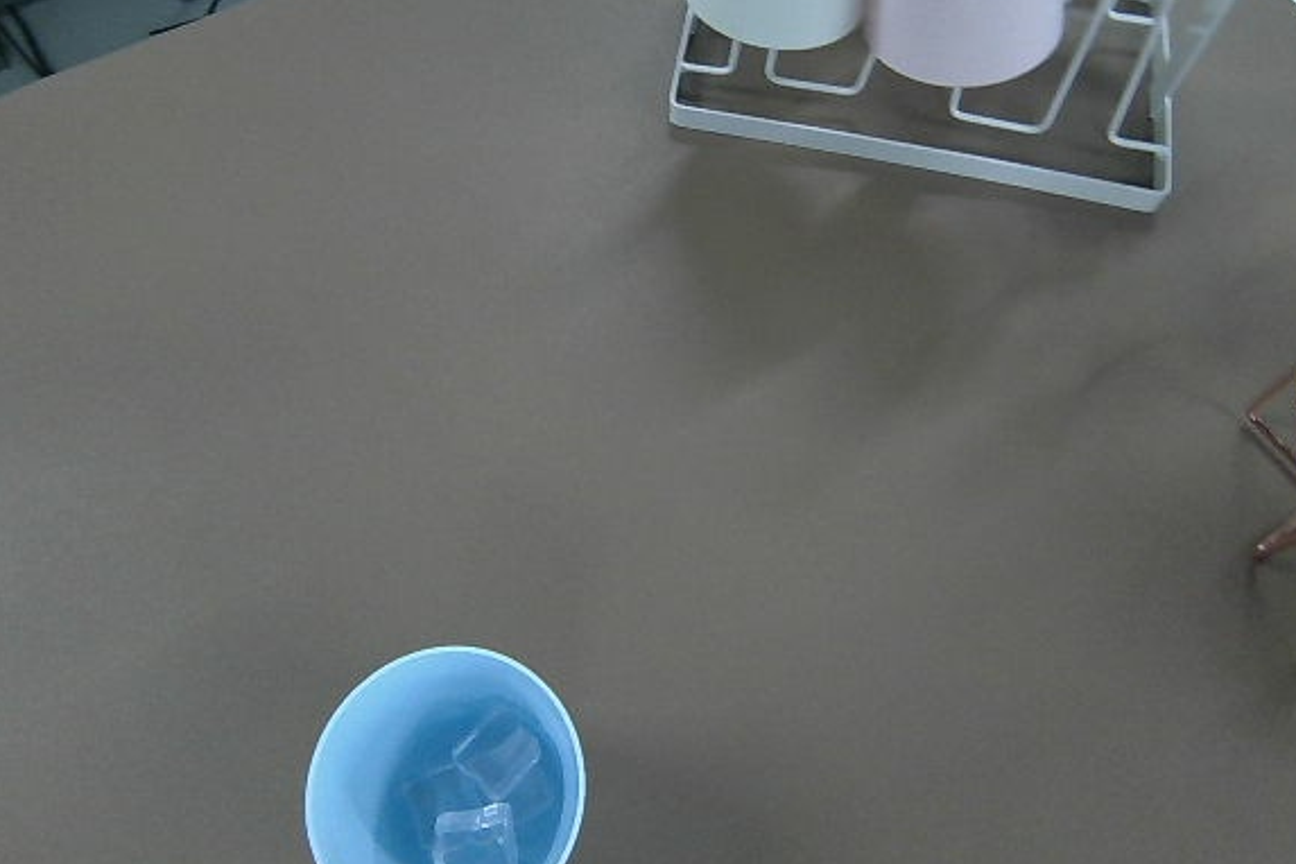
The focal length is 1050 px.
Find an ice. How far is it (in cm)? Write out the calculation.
Pixel: (473, 847)
Endpoints: (435, 844), (514, 844)
Apparent span = 514 − 435 = 79 px
True span ≈ 2.7 cm
Distance = focal length × true span / apparent span = 1050 × 2.7 / 79 = 35.9 cm
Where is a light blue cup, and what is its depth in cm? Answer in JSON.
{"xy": [399, 722], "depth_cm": 33.5}
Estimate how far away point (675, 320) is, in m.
0.445
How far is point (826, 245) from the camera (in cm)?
46.2
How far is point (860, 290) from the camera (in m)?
0.452
